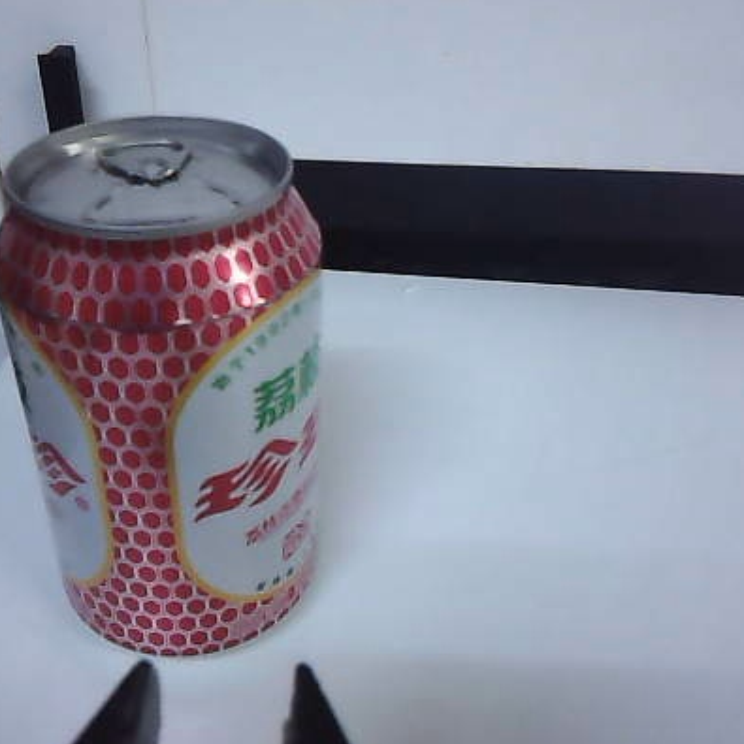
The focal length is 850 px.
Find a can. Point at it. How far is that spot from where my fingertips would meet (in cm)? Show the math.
Where the fingertips would meet: pixel (218, 683), depth ≈ 9.6 cm
Can: pixel (166, 390), depth ≈ 15.5 cm
Forward = object depth − fingertip depth = 15.5 − 9.6 = 5.9 cm
Right of the fingertips ≈ -1.5 cm
Down from the fingertips ≈ -3.0 cm
Total distance = √(forward² + right² + down²) = √(5.9² + (-1.5)² + (-3.0)²) = 6.8 cm
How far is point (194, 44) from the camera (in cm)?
32.2
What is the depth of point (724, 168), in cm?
33.5
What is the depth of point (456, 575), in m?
0.23
